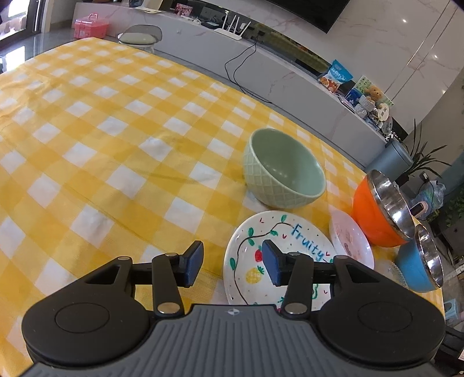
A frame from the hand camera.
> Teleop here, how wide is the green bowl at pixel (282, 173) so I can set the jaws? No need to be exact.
~9 centimeters
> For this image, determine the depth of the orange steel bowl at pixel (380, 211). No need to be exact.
~23 centimeters
